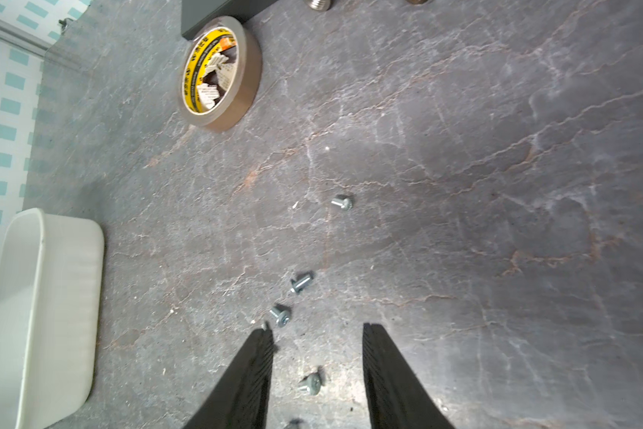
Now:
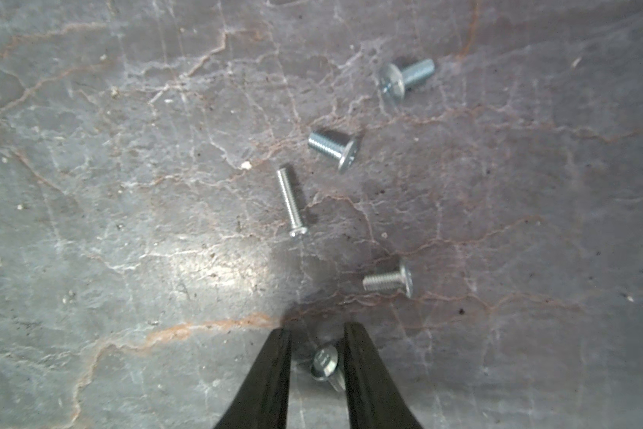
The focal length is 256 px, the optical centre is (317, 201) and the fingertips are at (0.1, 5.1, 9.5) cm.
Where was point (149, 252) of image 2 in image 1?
[221, 363]
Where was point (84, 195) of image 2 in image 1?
[202, 335]
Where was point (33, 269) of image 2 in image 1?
[184, 370]
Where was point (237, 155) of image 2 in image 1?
[250, 317]
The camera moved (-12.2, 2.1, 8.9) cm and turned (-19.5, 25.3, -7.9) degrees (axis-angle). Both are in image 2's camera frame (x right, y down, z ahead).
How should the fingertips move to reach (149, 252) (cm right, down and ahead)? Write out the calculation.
In image 1: (221, 363)
Lens distortion: small
With the camera's turn undone = (221, 363) rotated by (19.5, -25.3, 7.9) degrees = (64, 265)
Parallax in x = 64 - 149 = -85 px
Pixels from centre = 64 - 317 = -253 px
Depth = (focal length × move right - pixels from centre × move ahead) / parallax = (256 × (-12.2) - (-253) × 8.9) / (-85) = (-3123.2 - (-2251.7)) / (-85) = -871.5 / (-85) = 10.3 cm
Right of the camera = (x - centre x) × depth / focal length = (149 - 317) × 10.3 / 256 = -6.8 cm
Down from the camera = (y - centre y) × depth / focal length = (252 - 201) × 10.3 / 256 = 2.1 cm
From the fingertips = (right, down, depth) - fingertips = (-6.8, 2.1, 10.3) - (0.1, 5.1, 9.5) = (-6.9, -3.0, 0.8) cm
Would closing now pinch that exact spot? no
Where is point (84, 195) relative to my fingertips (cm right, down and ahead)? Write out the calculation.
In image 1: (202, 335)
Lens distortion: small
With the camera's turn undone = (202, 335) rotated by (19.5, -25.3, 7.9) degrees = (29, 237)
Parallax in x = 29 - 84 = -55 px
Pixels from centre = 29 - 317 = -288 px
Depth = (focal length × move right - pixels from centre × move ahead) / parallax = (256 × (-12.2) - (-288) × 8.9) / (-55) = (-3123.2 - (-2563.2)) / (-55) = -560 / (-55) = 10.2 cm
Right of the camera = (x - centre x) × depth / focal length = (84 - 317) × 10.2 / 256 = -9.3 cm
Down from the camera = (y - centre y) × depth / focal length = (195 - 201) × 10.2 / 256 = -0.2 cm
From the fingertips = (right, down, depth) - fingertips = (-9.3, -0.2, 10.2) - (0.1, 5.1, 9.5) = (-9.4, -5.3, 0.7) cm
Would closing now pinch that exact spot? no
